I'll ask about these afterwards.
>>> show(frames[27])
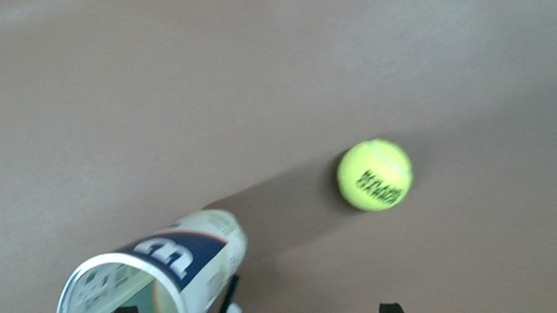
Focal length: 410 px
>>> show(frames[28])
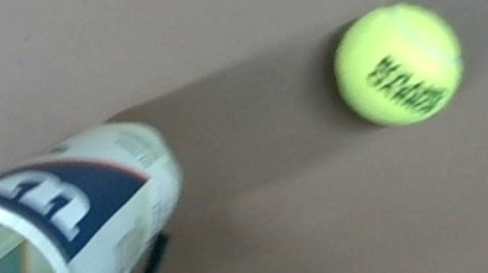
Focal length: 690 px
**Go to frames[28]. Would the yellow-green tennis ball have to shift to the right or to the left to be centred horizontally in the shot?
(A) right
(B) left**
(B) left

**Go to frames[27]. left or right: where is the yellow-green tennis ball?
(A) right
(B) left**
(A) right

